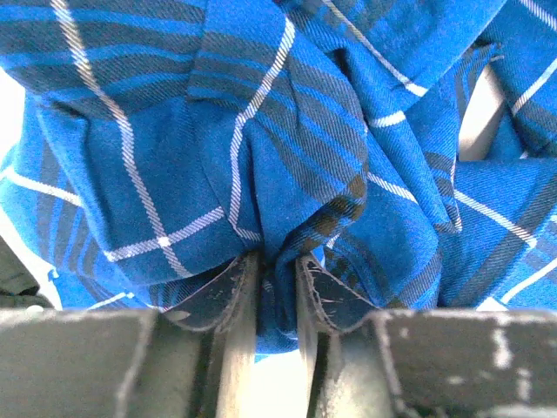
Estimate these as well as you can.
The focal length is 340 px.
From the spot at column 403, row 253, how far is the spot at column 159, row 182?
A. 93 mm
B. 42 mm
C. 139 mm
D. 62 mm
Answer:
A
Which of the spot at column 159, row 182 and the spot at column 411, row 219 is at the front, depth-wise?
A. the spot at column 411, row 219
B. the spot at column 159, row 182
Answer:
B
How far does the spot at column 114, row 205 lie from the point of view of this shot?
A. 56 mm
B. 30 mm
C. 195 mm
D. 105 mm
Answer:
D
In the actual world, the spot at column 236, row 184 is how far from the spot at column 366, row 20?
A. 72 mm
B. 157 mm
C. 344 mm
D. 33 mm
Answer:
A
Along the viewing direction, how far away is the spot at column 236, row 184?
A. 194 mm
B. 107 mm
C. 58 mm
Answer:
B
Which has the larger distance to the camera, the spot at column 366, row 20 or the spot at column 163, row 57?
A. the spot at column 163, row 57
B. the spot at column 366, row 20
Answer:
B
